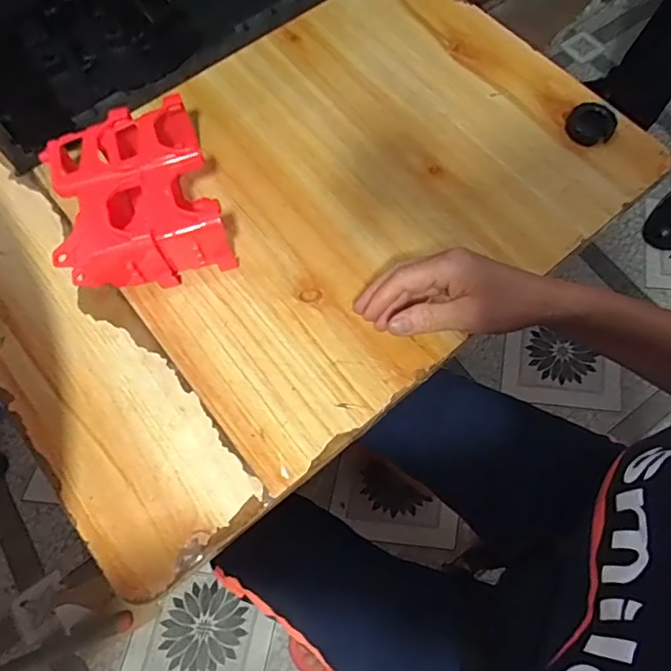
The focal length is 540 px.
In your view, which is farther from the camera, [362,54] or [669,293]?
[669,293]

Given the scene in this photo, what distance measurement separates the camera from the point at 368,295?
43.5cm

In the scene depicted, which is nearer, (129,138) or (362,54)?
(129,138)

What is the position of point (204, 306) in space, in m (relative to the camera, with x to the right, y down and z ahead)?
(-0.120, -0.027, 0.495)

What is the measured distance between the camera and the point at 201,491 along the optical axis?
43.3cm

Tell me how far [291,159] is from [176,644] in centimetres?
76.9

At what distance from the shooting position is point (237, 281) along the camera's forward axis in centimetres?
50.5

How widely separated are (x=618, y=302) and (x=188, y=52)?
0.49 meters

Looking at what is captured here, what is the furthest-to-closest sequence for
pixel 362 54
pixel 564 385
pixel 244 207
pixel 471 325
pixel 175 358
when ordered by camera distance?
pixel 564 385
pixel 362 54
pixel 244 207
pixel 175 358
pixel 471 325

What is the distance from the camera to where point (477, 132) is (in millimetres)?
562

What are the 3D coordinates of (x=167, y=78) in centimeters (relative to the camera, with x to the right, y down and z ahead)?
(-17.8, -27.3, 57.3)

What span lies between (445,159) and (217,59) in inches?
10.97

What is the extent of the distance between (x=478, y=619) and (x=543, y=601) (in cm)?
6.7

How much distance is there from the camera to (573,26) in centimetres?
146.5

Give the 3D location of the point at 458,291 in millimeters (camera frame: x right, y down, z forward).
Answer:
(89, -32, 390)

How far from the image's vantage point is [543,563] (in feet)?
1.81

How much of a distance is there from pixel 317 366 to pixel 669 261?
3.323ft

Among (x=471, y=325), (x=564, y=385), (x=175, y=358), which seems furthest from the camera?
(x=564, y=385)

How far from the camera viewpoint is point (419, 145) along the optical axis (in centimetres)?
55.7

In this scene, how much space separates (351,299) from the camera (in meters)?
0.49

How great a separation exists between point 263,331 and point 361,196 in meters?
0.17

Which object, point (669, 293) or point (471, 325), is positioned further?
point (669, 293)

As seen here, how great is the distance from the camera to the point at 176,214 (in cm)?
44.2
